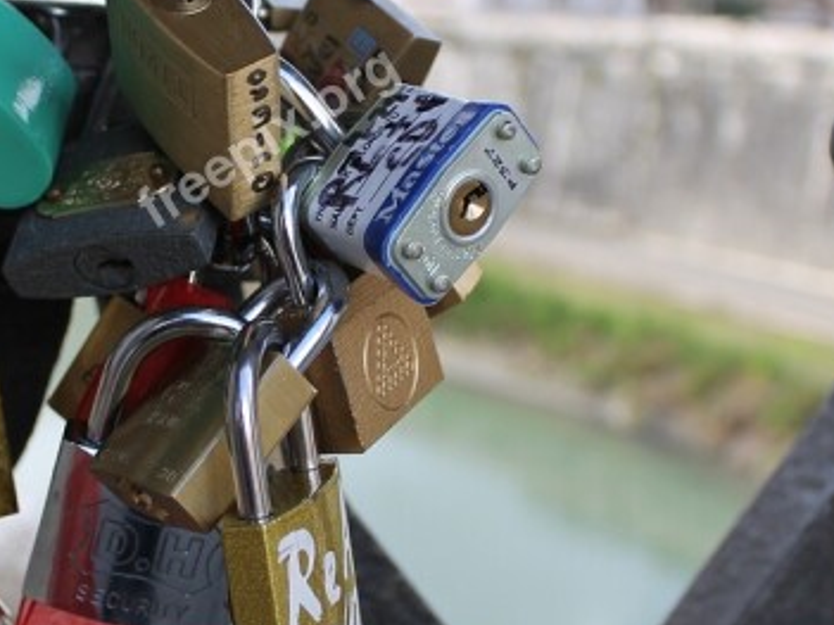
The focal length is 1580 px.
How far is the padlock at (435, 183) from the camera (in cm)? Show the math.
Edges: (490, 101), (358, 272)
Physical size ≈ 4.0 cm
Apparent size = √((490 - 358)² + (272 - 101)²) = 216 px
Depth = focal length × physical size / apparent size = 1580 × 4.0 / 216 = 29.3 cm
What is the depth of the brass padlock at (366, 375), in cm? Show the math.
Edges: (368, 273), (367, 450)
Physical size ≈ 3.7 cm
Apparent size = √((368 - 367)² + (450 - 273)²) = 177 px
Depth = focal length × physical size / apparent size = 1580 × 3.7 / 177 = 33.0 cm
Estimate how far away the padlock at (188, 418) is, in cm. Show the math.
Edges: (337, 272), (114, 494)
Physical size ≈ 6.1 cm
Apparent size = √((337 - 114)² + (494 - 272)²) = 315 px
Depth = focal length × physical size / apparent size = 1580 × 6.1 / 315 = 30.6 cm
